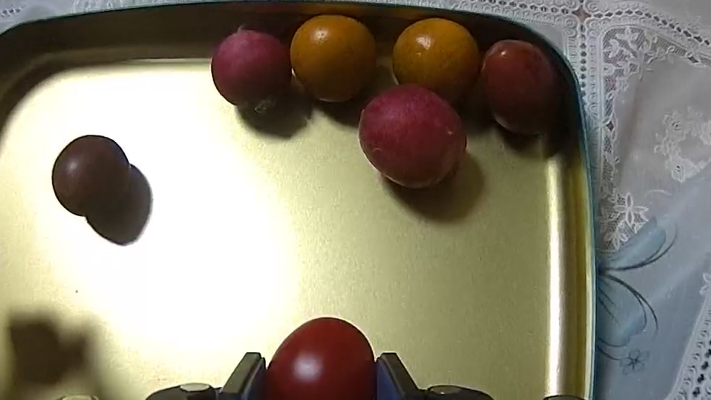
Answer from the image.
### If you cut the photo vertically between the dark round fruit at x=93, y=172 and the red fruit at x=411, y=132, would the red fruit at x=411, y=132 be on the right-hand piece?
yes

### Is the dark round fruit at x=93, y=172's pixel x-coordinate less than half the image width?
yes

